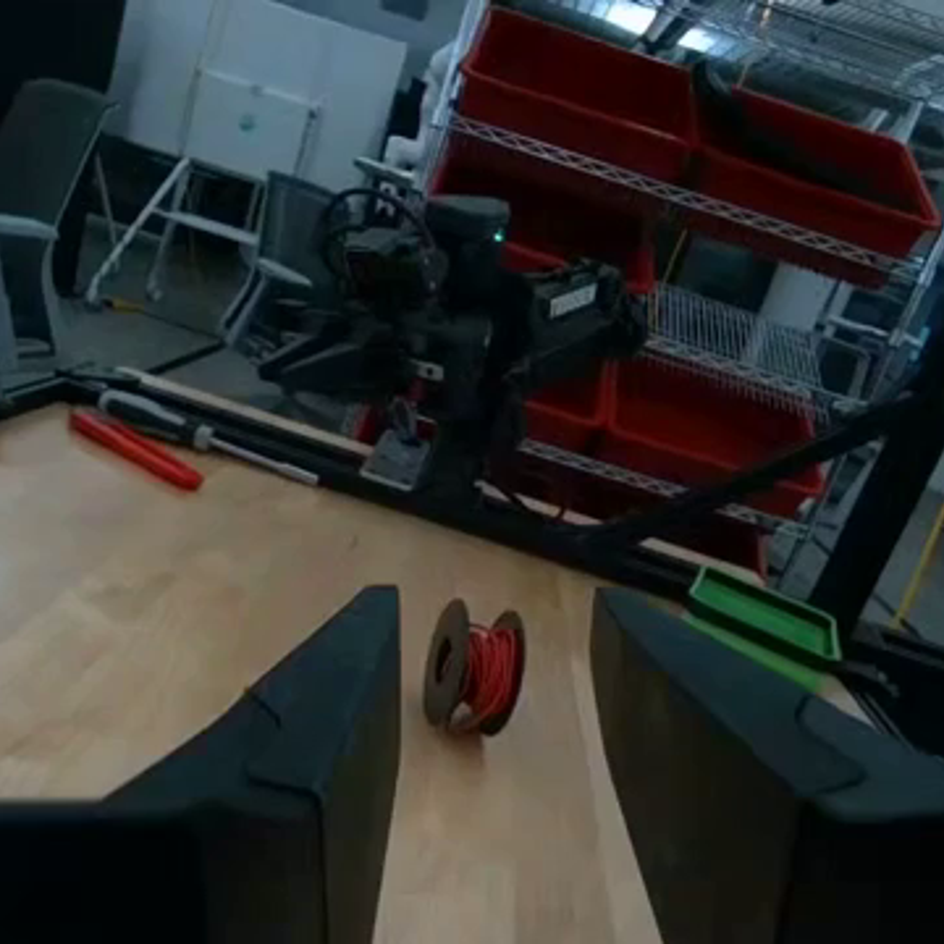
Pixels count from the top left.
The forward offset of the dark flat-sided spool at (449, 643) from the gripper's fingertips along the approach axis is 31 centimetres.
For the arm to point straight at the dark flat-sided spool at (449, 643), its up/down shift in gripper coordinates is 19 centimetres down.
